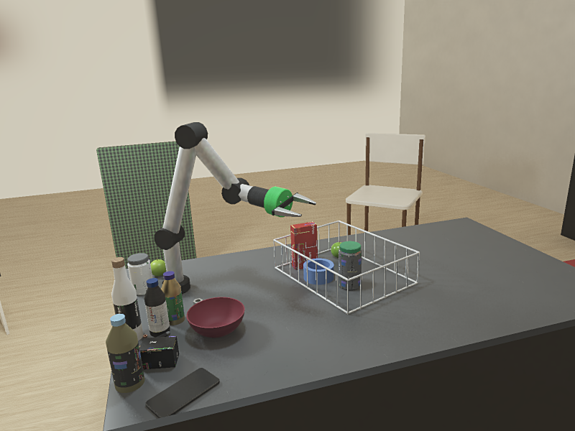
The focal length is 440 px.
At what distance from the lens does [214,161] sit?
1.26 m

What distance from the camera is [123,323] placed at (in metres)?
0.95

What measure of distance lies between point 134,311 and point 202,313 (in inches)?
7.36

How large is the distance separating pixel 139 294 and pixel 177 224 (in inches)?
10.76

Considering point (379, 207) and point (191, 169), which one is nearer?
point (191, 169)

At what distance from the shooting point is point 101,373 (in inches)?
80.79

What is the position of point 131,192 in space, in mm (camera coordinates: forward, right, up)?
(2748, -987, 147)

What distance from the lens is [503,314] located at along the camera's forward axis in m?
1.21

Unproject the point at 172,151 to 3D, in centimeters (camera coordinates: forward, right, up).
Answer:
(274.4, -72.7, 40.1)

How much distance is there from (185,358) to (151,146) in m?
1.89

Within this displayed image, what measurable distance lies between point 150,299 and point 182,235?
0.29 m

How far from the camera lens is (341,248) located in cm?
134.4

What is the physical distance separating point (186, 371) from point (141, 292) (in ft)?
1.43

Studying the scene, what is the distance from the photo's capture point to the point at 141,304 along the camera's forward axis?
4.413 ft

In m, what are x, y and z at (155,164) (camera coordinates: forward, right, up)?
(2.740, -0.830, 0.319)

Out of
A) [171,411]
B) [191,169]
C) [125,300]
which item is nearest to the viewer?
[171,411]

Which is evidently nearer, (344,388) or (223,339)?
(344,388)

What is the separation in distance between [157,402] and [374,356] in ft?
1.68

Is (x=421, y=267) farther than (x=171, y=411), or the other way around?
(x=421, y=267)

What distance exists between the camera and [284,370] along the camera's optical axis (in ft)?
3.38

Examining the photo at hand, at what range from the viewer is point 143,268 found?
1373 millimetres

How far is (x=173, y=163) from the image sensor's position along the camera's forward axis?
2768 millimetres

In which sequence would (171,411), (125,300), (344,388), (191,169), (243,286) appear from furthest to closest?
(243,286), (191,169), (125,300), (171,411), (344,388)
